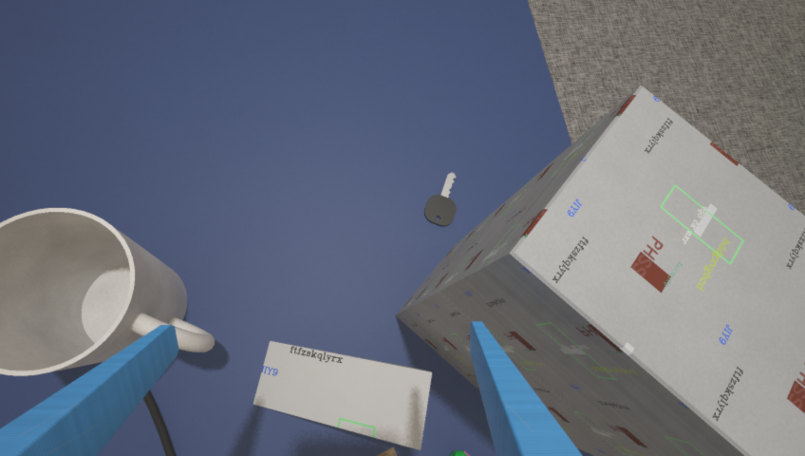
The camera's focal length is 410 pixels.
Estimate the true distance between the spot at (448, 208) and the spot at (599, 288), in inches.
Roughly 9.4 inches
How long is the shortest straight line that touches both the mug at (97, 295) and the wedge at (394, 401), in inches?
Roughly 1.7 inches
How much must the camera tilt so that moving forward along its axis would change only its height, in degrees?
Roughly 18°
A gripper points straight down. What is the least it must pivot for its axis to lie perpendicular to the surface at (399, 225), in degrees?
Roughly 0°
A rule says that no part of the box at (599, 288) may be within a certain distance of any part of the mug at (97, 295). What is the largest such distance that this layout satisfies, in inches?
Roughly 4.6 inches
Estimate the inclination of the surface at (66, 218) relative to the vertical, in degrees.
Roughly 4°
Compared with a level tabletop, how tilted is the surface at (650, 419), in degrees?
Roughly 90°
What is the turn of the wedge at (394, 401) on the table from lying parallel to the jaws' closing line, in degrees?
Roughly 11°
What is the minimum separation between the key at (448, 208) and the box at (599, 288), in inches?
Roughly 0.7 inches
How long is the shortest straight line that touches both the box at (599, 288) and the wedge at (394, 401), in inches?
Roughly 0.8 inches
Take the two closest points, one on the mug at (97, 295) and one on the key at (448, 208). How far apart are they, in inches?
Roughly 7.0 inches
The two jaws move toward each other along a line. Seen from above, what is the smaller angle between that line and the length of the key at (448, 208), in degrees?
Roughly 70°
